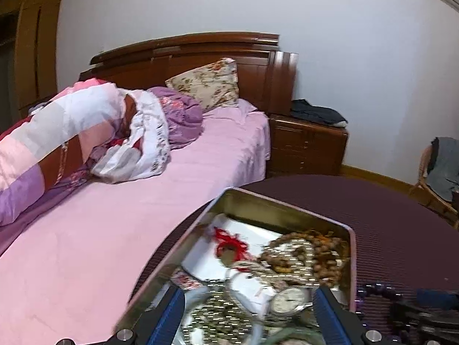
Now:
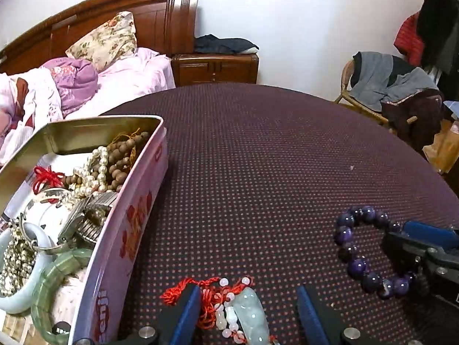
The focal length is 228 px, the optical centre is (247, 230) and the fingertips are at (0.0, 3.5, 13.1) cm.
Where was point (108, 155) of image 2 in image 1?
[312, 250]
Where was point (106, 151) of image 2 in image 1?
[310, 246]
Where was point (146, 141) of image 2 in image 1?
[344, 249]
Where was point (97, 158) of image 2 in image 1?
[298, 248]
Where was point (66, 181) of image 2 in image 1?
[258, 257]
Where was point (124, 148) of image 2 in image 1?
[325, 248]
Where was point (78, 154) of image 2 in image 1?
[250, 225]
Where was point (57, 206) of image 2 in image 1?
[248, 276]
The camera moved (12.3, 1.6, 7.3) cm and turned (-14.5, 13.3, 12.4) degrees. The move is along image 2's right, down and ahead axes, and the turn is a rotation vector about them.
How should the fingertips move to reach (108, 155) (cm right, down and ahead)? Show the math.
Same point in image 1: (312, 250)
Lens distortion: too large to triangulate
Depth by eye: about 15.5 cm
Right of the camera: about -11.5 cm
Down from the camera: about -6.1 cm
Offset = (right, down, depth) - fingertips = (-11.5, -6.1, 15.5) - (0.0, 3.5, 13.1) = (-11.5, -9.6, 2.4) cm
Is that point where the fingertips would close? no
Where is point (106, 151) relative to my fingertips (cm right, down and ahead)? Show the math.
Same point in image 1: (310, 246)
Lens distortion: too large to triangulate
Depth by eye: about 15.5 cm
Right of the camera: about -11.8 cm
Down from the camera: about -6.5 cm
Offset = (right, down, depth) - fingertips = (-11.8, -6.5, 15.5) - (0.0, 3.5, 13.1) = (-11.8, -10.0, 2.4) cm
Is that point where the fingertips would close? no
